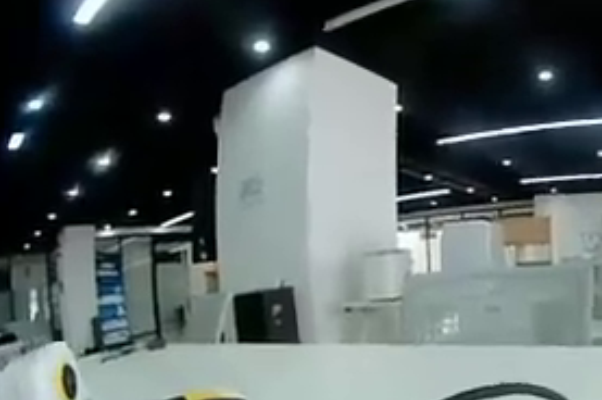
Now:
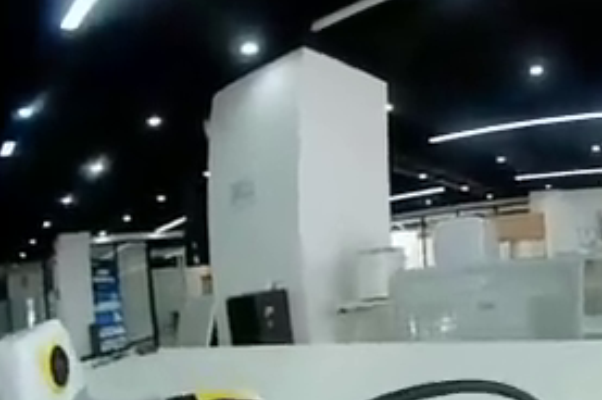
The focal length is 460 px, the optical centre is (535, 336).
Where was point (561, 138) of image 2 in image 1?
[568, 142]
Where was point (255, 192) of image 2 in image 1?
[263, 189]
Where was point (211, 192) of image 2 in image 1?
[220, 188]
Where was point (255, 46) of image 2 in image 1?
[267, 45]
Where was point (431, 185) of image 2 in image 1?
[436, 187]
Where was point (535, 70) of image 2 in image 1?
[544, 76]
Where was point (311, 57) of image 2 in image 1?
[323, 57]
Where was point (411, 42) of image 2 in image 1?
[420, 46]
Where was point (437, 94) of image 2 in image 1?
[446, 97]
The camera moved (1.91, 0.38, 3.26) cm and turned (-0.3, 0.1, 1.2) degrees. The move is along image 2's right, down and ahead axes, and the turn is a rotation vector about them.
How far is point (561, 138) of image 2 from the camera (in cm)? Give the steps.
Same point in image 1: (568, 142)
Lens distortion: too large to triangulate
Depth by eye ≈ 510.4 cm
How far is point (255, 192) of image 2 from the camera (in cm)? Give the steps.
Same point in image 1: (263, 189)
Lens distortion: too large to triangulate
Depth by eye ≈ 257.2 cm
